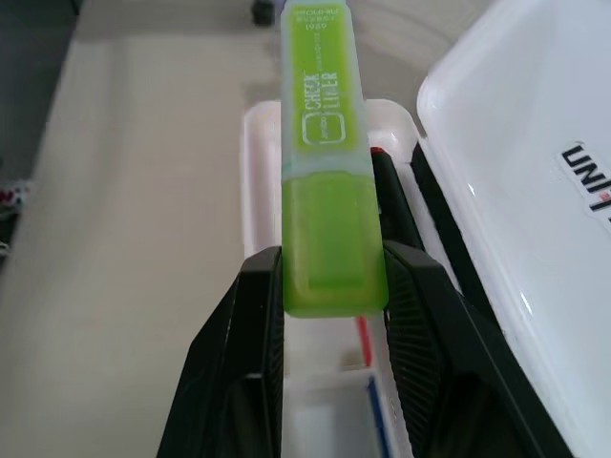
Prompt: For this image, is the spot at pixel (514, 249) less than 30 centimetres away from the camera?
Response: Yes

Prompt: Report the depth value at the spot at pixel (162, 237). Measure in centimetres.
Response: Around 17.1 centimetres.

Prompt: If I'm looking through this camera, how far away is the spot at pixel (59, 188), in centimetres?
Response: Roughly 18.5 centimetres from the viewpoint.

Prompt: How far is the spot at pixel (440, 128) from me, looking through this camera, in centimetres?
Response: About 18.4 centimetres.

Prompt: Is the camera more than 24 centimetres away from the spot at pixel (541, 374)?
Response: No

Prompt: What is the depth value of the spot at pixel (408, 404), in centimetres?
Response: Approximately 7.4 centimetres.

